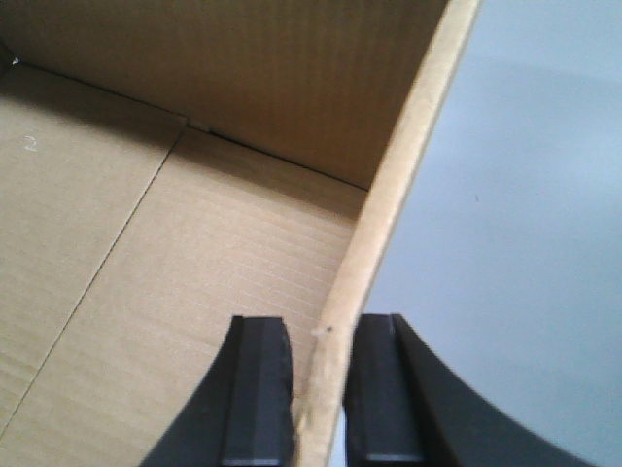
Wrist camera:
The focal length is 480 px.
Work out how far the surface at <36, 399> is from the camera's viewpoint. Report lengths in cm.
Roughly 26.9 centimetres
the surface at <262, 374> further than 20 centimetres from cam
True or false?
False
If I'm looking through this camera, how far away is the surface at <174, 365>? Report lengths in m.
Roughly 0.275 metres
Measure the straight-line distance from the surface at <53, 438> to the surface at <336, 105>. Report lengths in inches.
Roughly 9.2 inches
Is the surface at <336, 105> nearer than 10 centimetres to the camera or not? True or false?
False
